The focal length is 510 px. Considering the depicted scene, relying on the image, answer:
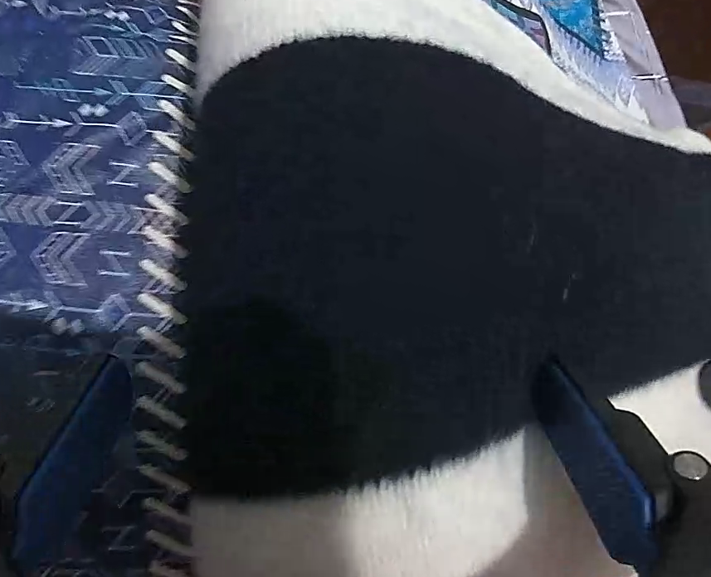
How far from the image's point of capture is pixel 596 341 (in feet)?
0.435

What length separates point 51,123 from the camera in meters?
0.131

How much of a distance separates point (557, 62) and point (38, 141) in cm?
29.7

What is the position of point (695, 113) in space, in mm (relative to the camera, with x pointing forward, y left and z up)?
(1403, -1185, 551)

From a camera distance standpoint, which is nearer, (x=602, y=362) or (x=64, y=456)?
(x=64, y=456)

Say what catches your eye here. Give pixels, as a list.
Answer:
- wide dark navy band (438,213)

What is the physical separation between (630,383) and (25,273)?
17.8 cm

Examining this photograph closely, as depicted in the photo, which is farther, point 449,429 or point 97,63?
point 97,63

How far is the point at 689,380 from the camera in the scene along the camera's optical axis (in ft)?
0.503

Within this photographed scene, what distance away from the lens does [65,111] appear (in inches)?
5.25

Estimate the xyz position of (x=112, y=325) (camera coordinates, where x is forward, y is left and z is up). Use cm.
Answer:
(13.4, 6.8, -1.2)

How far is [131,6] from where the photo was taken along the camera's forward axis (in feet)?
0.496

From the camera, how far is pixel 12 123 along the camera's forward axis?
0.415ft

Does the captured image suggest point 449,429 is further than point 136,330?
No

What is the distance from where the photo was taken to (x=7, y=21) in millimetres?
133

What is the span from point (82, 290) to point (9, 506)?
0.269 ft

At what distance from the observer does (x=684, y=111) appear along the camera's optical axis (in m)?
1.439

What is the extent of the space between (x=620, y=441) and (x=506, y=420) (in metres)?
0.034
